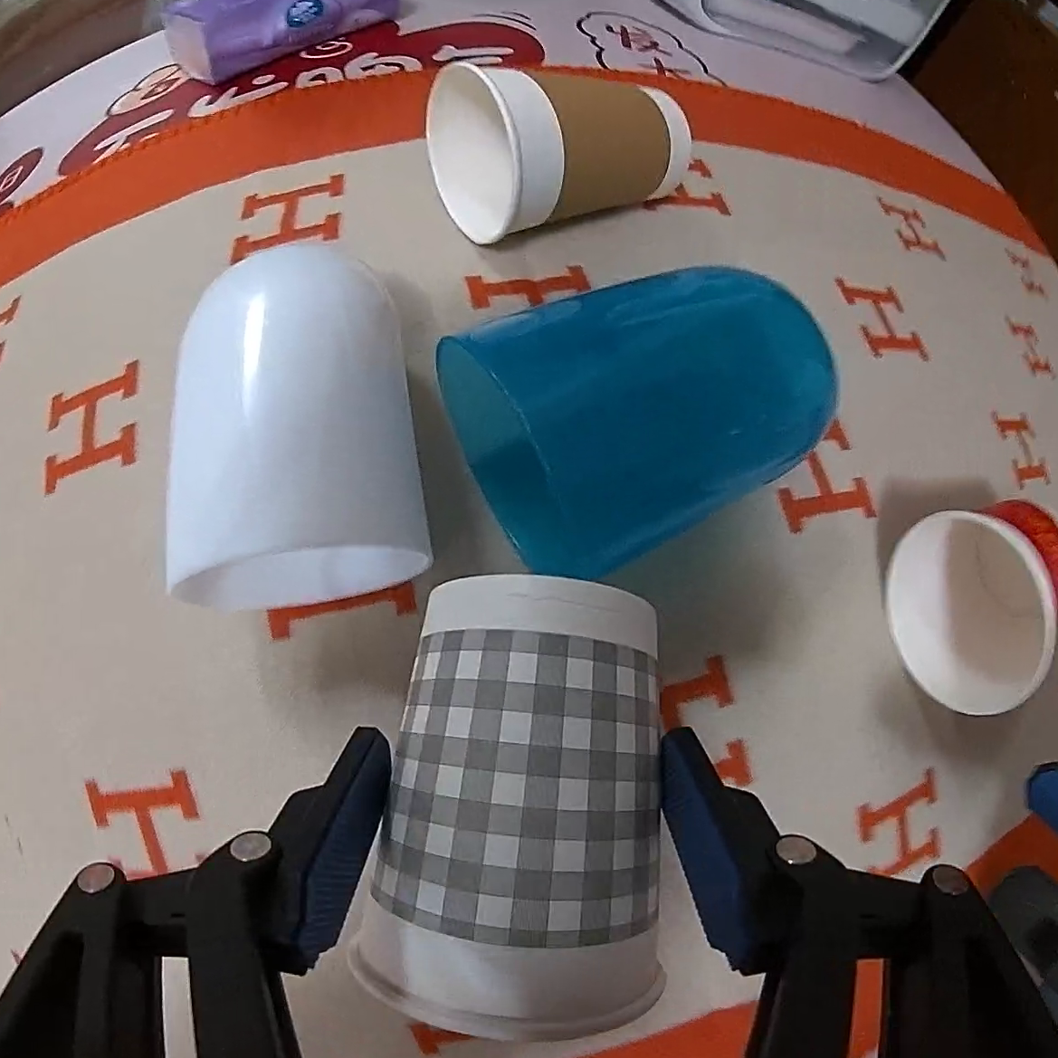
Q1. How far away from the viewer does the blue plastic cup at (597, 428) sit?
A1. Around 0.109 metres.

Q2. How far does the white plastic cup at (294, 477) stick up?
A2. Around 0.056 metres.

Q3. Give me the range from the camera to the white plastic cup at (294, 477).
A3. Around 0.104 metres.

